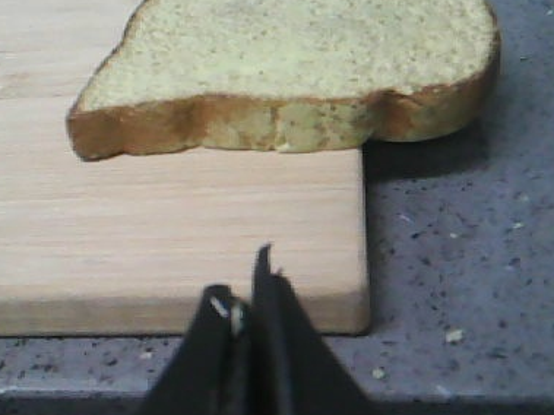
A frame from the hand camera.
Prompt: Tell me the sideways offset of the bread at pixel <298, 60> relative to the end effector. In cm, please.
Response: 1.8 cm right.

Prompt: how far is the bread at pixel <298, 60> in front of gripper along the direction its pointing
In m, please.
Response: ~0.150 m.

